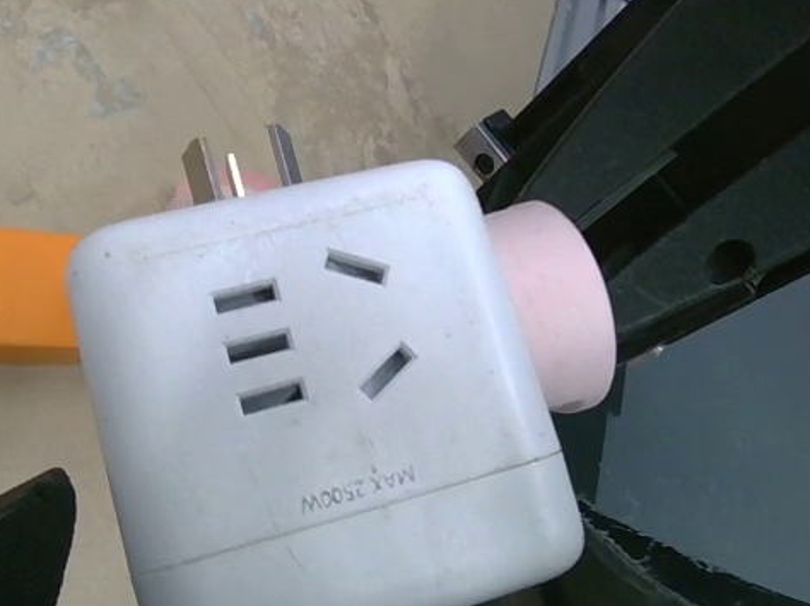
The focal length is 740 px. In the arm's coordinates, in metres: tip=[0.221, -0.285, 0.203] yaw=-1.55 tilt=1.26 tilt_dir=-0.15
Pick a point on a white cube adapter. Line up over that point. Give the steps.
White cube adapter: at (344, 492)
Going straight down, the gripper lands at: (287, 474)
Gap right in the image ≈ -0.020 m (measured in the arm's xy plane; from this camera angle, the point appears right of the landing spot)
Gap up in the image ≈ -0.016 m
Image right, in the arm's axes = (cos(yaw), sin(yaw)) = (cos(-1.55), sin(-1.55)) = (0.021, -1.000)
Image up, in the arm's axes = (-sin(yaw), cos(yaw)) = (1.000, 0.021)
Move = gap right * image right + gap up * image up = -0.020 * (0.021, -1.000) + (-0.016) * (1.000, 0.021) = (-0.016, 0.020) m
New position = tip + move = (0.221, -0.285) + (-0.016, 0.020) = (0.205, -0.265) m
Length of the move = sqrt((-0.016)^2 + 0.020^2) = 0.026 m
Lined up already (within 0.02 m)? 0.026 >= 0.02, so no
